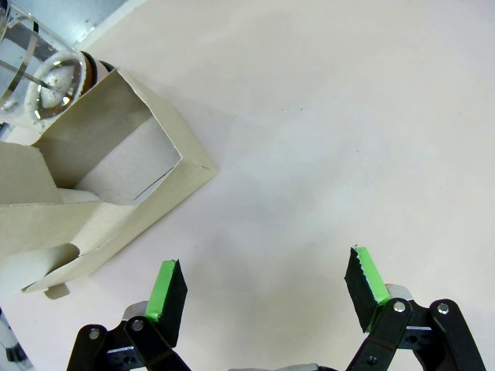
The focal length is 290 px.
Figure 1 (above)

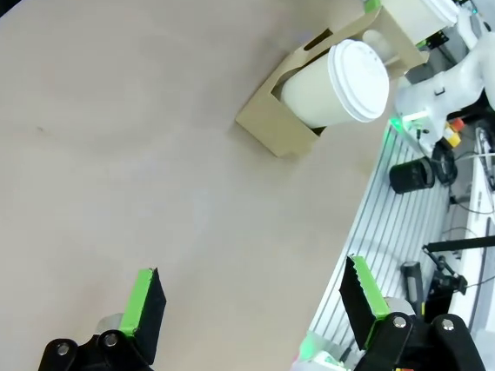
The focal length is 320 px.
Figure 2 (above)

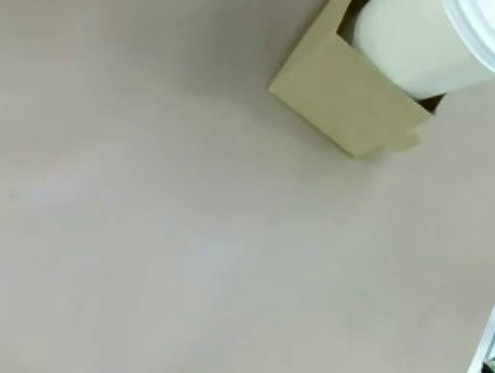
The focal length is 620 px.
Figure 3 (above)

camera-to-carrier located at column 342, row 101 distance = 39.4 cm
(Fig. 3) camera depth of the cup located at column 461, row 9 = 28.6 cm
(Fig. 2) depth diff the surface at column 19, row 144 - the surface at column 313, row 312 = -13.7 cm
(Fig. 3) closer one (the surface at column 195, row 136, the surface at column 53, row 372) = The surface at column 53, row 372
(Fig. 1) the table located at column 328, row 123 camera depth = 23.6 cm
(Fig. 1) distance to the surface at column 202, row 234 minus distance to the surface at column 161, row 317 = 14.6 cm
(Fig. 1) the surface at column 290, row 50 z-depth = 24.6 cm
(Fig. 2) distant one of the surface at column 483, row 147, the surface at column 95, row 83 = The surface at column 483, row 147
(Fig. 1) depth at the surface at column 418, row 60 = 22.7 cm
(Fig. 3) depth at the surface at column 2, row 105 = 35.4 cm
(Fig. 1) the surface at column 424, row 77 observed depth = 22.6 cm
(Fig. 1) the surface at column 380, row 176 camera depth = 22.6 cm
